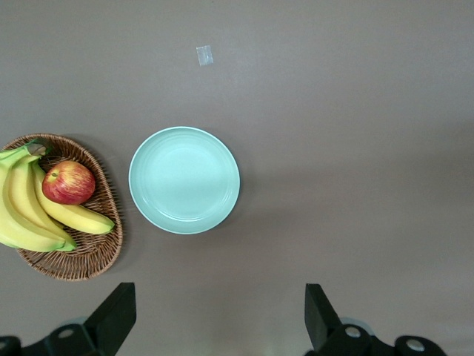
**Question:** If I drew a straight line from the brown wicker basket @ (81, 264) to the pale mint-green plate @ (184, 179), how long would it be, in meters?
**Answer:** 0.26 meters.

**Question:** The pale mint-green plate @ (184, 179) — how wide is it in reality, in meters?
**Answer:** 0.20 meters.

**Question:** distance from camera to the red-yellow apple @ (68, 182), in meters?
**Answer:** 0.46 meters.

